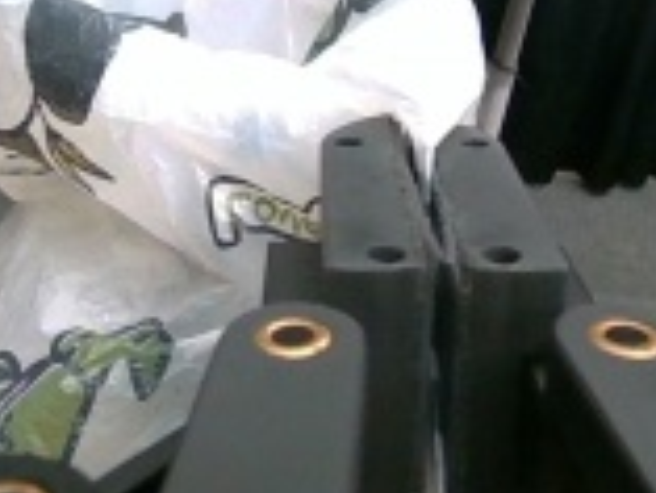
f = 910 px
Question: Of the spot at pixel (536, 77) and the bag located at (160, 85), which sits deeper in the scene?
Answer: the spot at pixel (536, 77)

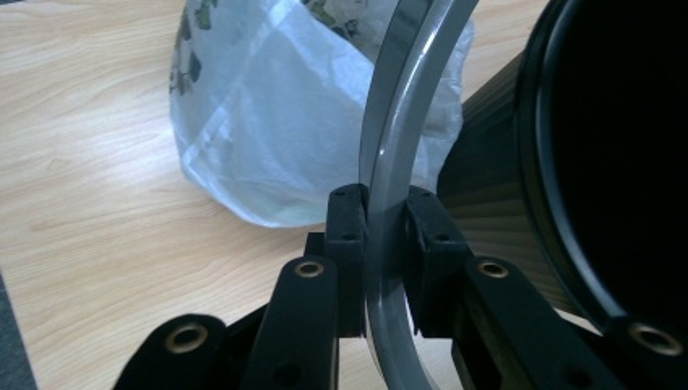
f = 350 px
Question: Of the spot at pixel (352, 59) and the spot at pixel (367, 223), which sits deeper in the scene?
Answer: the spot at pixel (352, 59)

